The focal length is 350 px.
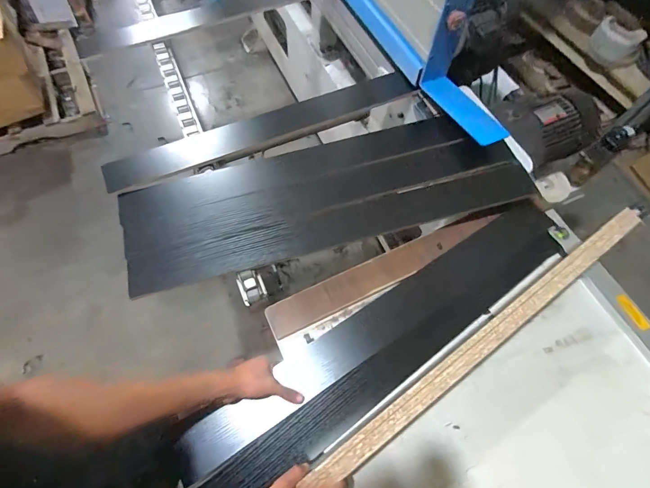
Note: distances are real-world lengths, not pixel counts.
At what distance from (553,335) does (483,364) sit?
0.167m

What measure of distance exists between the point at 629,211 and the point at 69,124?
2.277 metres

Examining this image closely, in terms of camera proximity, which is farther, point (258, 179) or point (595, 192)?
point (595, 192)

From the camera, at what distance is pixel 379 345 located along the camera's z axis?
2.223 feet

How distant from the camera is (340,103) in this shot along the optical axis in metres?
0.907

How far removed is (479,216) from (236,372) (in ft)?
2.075

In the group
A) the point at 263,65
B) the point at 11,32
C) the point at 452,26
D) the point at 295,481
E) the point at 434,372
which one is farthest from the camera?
the point at 263,65

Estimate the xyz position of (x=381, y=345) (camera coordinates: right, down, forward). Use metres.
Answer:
(0.109, 0.195, 0.678)

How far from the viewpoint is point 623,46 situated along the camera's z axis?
1658mm

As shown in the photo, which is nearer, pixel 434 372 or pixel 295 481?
pixel 295 481

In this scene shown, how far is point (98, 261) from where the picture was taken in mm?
1715

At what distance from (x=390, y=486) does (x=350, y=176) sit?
606 mm

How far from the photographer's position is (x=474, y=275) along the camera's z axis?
739 mm

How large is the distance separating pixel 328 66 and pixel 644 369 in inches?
53.85

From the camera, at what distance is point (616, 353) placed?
690 millimetres

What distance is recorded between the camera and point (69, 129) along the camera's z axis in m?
1.810

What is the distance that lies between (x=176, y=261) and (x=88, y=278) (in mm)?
1303

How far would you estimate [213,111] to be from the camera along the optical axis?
215.4 cm

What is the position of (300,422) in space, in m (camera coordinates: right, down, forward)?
(-0.045, 0.318, 0.628)

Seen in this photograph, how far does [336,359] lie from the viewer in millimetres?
667

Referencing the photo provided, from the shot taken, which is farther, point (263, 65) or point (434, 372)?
point (263, 65)

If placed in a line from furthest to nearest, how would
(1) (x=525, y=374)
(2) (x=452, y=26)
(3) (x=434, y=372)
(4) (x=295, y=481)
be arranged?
1. (2) (x=452, y=26)
2. (1) (x=525, y=374)
3. (3) (x=434, y=372)
4. (4) (x=295, y=481)

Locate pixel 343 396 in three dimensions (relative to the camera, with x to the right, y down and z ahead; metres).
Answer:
(0.034, 0.281, 0.648)
